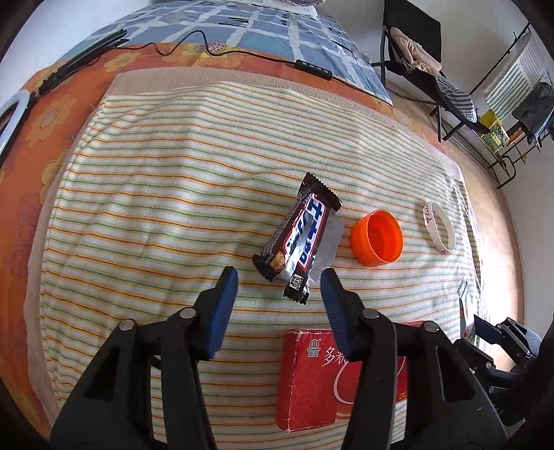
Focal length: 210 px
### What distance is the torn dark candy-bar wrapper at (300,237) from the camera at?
13.3 cm.

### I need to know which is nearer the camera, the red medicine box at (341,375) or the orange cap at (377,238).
The red medicine box.

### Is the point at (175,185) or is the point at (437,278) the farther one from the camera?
The point at (437,278).

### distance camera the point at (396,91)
120.4 cm.

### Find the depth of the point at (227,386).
10.4 cm.

